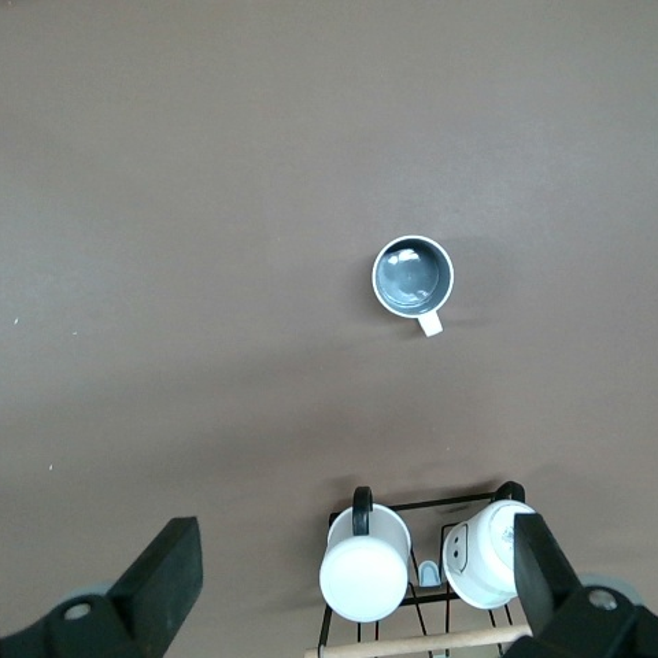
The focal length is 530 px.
Q: If this picture were rotated 180 degrees, would the cup end up to the left or right of the mug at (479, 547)?
A: right
Q: Put a dot at the midpoint of the mug and the cup: is the cup to the dot's left or right?
A: left
